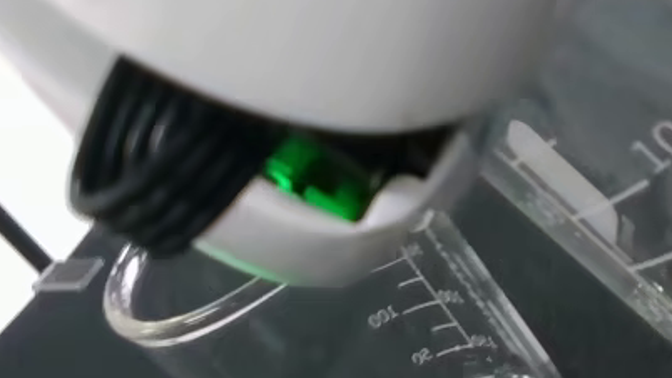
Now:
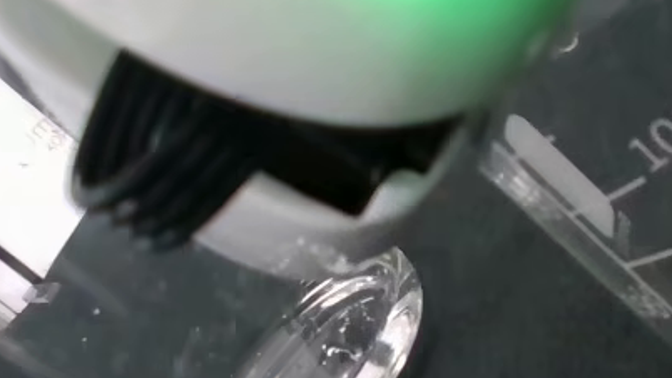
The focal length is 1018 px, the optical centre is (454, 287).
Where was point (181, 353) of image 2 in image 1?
out of view
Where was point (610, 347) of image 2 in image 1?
out of view
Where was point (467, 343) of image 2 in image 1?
out of view
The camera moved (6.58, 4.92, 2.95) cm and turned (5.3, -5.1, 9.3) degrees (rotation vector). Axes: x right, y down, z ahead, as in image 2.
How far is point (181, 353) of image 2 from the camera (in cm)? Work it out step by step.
In image 1: out of view, so can't triangulate
Depth by eye ≈ 21.6 cm
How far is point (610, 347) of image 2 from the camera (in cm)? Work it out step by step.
In image 1: out of view, so can't triangulate
Depth by eye ≈ 15.7 cm
